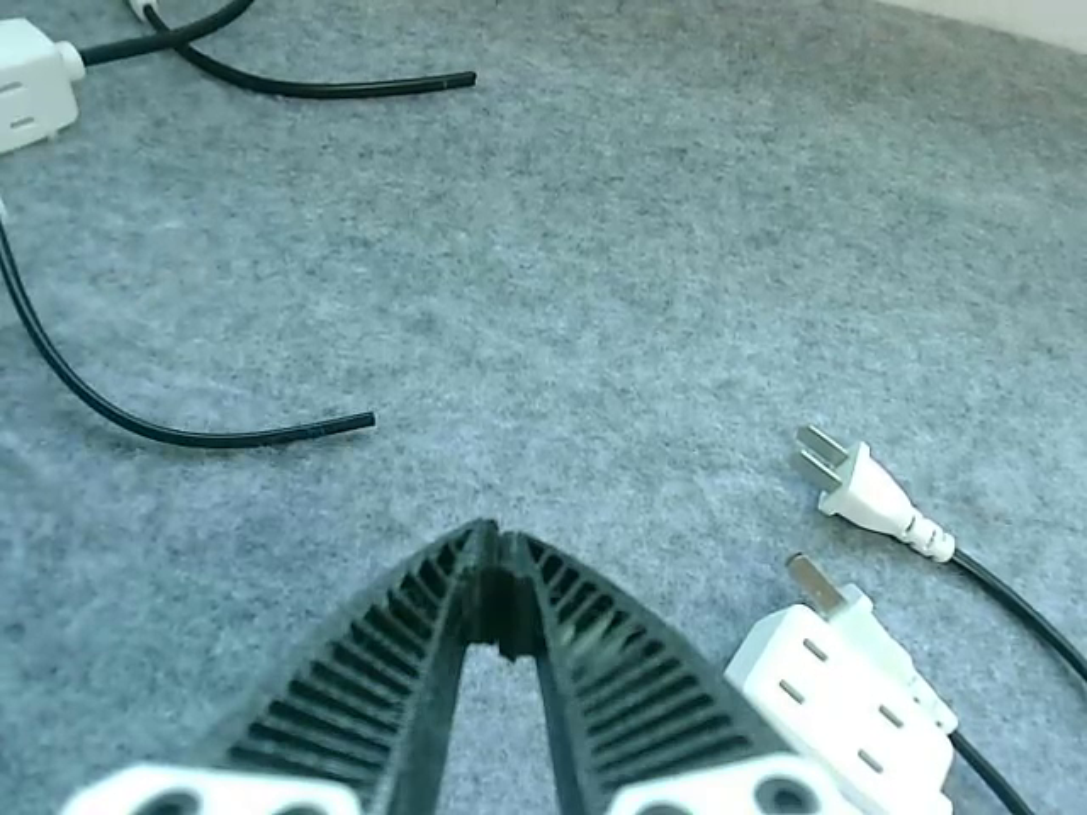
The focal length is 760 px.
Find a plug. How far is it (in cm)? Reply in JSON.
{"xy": [858, 491], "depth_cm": 21.9}
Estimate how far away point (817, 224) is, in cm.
30.3
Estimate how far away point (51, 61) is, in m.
0.225
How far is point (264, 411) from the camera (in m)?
0.204
